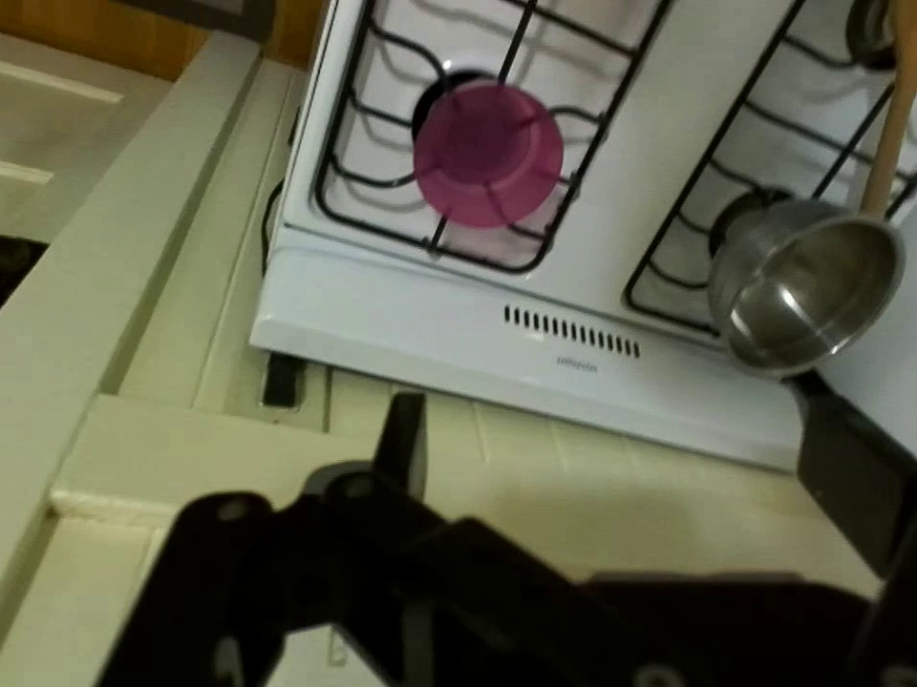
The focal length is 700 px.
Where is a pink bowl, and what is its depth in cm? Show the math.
Location: (489, 141)
Edge pixels: (456, 221), (521, 91)
Apparent size = √((521 − 456)² + (221 − 91)²) = 145 px
Real size ≈ 11.4 cm
Distance = focal length × real size ÷ apparent size = 700 × 11.4 ÷ 145 = 55.0 cm
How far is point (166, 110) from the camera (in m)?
0.892
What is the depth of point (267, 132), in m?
1.030
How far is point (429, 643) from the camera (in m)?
0.099
